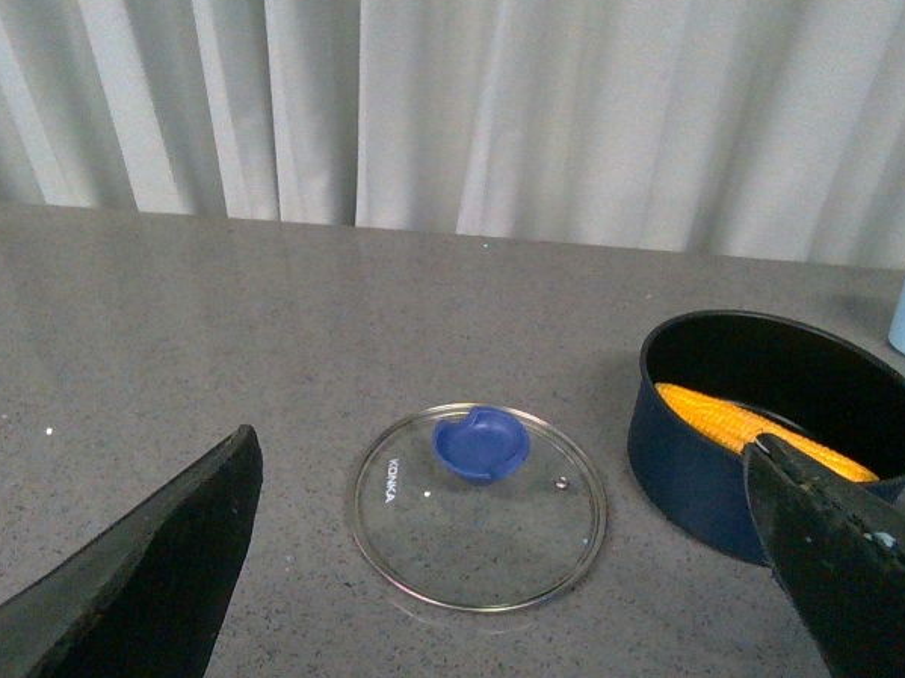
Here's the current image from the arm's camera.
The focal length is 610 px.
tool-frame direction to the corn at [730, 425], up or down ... down
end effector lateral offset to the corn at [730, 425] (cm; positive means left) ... -17.7
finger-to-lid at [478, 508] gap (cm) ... 30.8
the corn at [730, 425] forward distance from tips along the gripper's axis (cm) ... 22.4
